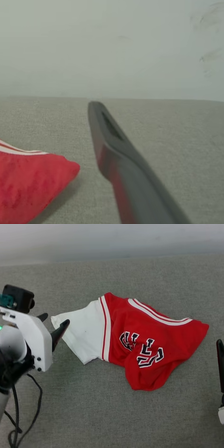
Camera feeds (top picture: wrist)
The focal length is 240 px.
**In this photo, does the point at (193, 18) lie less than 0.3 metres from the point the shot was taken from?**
no

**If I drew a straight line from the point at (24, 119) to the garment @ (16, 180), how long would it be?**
approximately 16.3 centimetres

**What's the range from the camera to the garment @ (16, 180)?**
approximately 19.7 centimetres

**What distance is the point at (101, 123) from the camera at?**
approximately 9.4 centimetres

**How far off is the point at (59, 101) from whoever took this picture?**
approximately 42.2 centimetres

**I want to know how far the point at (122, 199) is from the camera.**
approximately 7.8 centimetres

